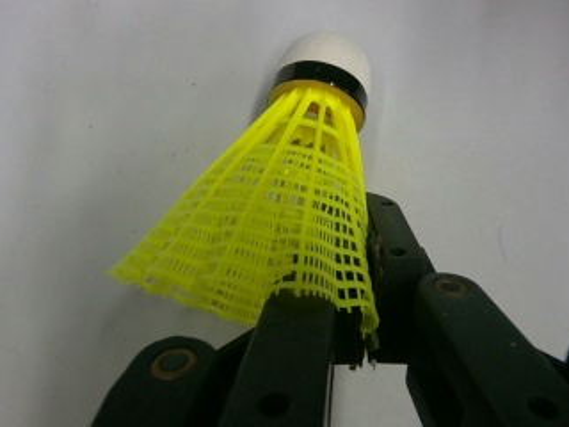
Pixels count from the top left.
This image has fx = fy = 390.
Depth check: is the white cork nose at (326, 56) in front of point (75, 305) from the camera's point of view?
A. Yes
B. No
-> A
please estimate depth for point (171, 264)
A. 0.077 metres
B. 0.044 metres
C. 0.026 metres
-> A
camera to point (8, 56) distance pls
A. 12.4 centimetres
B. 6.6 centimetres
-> A
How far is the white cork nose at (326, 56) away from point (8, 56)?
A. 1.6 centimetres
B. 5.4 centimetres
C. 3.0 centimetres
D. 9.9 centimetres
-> D
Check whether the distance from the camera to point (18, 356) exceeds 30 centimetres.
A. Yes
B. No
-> B
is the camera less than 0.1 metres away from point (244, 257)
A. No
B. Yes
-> B
